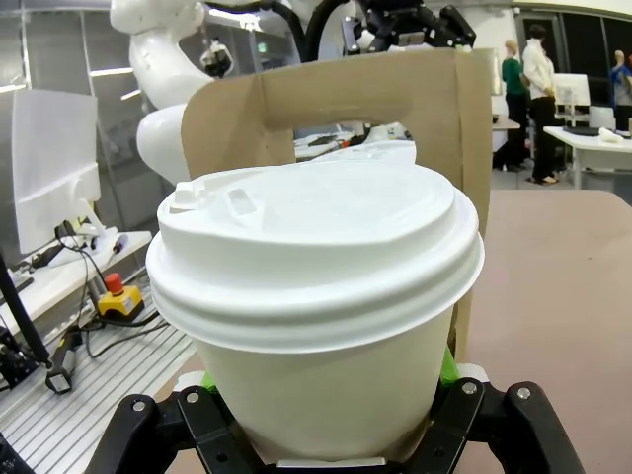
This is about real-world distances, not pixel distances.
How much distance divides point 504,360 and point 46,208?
3.031 feet

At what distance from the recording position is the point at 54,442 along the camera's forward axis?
1.274 feet

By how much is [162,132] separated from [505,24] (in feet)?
20.95

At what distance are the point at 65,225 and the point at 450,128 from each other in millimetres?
1101

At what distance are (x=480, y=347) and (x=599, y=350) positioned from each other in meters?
0.11

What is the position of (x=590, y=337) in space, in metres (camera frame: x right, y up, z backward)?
(0.248, -0.083, -0.251)

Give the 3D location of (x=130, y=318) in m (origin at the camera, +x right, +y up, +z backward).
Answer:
(-0.402, -0.159, -0.706)

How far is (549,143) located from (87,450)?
445.6cm

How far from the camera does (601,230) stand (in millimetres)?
427

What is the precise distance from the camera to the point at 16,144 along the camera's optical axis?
54.5cm

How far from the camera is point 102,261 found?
30.86 inches

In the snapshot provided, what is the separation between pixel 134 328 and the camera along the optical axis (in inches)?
27.13

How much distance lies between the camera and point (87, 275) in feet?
2.37

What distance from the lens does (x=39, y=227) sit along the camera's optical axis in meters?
0.66

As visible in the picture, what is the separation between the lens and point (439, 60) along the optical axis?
113 millimetres

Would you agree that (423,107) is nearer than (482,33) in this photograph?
Yes

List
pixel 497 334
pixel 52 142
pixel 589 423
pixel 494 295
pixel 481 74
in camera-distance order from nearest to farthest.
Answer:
pixel 481 74, pixel 589 423, pixel 497 334, pixel 494 295, pixel 52 142

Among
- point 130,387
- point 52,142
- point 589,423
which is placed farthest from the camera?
point 52,142

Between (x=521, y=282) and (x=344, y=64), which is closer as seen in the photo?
(x=344, y=64)

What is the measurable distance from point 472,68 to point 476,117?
0.71 inches

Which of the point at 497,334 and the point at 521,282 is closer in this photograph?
the point at 497,334

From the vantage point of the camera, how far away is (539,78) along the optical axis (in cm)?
298.7

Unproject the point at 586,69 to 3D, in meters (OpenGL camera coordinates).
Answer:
(4.542, 2.951, -4.286)
